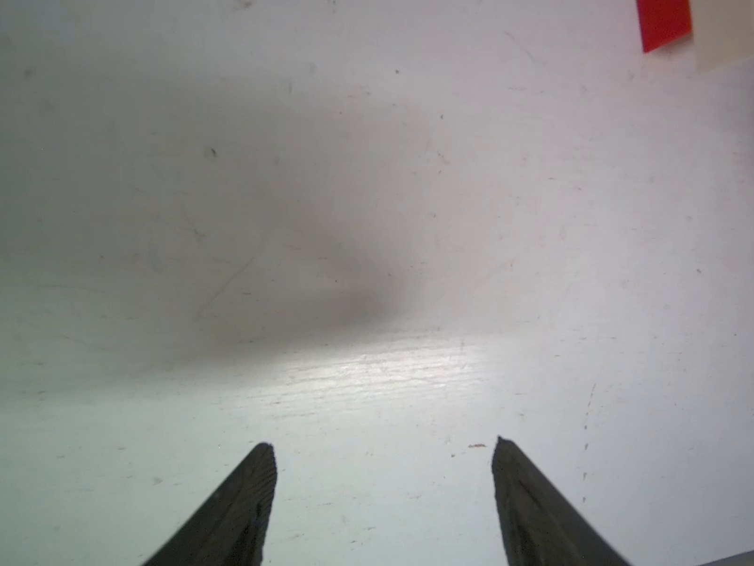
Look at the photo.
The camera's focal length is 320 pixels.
Operator: Is the white square plastic brick inside 4.9 in of the manipulator's finger tips?
A: Yes
B: No
Robot: B: No
